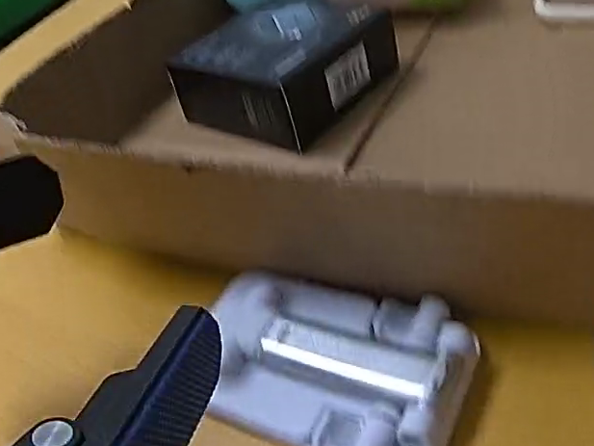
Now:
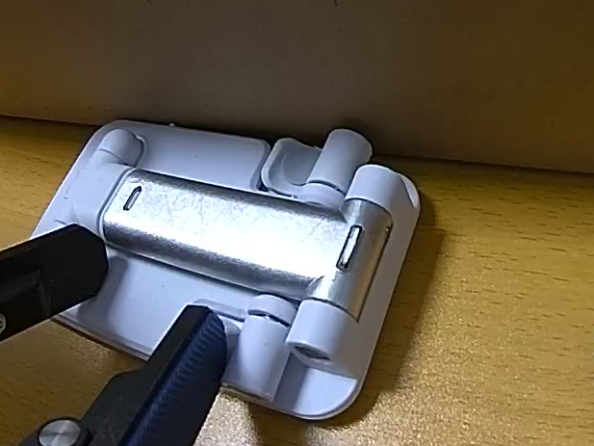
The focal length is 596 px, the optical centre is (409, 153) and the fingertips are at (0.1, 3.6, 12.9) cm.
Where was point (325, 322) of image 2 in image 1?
[421, 421]
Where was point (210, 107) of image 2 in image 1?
[329, 268]
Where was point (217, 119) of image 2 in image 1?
[334, 277]
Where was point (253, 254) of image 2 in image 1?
[372, 378]
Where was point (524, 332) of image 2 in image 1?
[558, 433]
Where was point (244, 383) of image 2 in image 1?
out of view
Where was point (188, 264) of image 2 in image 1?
[324, 382]
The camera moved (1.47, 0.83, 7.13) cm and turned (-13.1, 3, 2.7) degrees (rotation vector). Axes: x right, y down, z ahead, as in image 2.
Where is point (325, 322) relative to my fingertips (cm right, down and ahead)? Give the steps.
Match in image 1: (421, 421)
Lens distortion: too large to triangulate
Estimated depth ≈ 10.9 cm
Right of the camera = (x - centre x) · depth / focal length = (325 - 409) · 10.9 / 596 = -1.5 cm
Down from the camera = (y - centre y) · depth / focal length = (322 - 153) · 10.9 / 596 = 3.1 cm
From the fingertips = (right, down, depth) - fingertips = (-1.5, 3.1, 10.9) - (0.1, 3.6, 12.9) = (-1.6, -0.5, -2.0) cm
Is that point where the fingertips would close? yes
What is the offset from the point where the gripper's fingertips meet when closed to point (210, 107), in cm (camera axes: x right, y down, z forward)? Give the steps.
Match in image 1: (329, 268)
Lens distortion: too large to triangulate
Estimated depth ≈ 14.9 cm
Right of the camera ≈ -5.2 cm
Down from the camera ≈ -1.2 cm
From the fingertips = (right, down, depth) - fingertips = (-5.2, -1.2, 14.9) - (0.1, 3.6, 12.9) = (-5.3, -4.8, 2.0) cm
Is that point where the fingertips would close? no
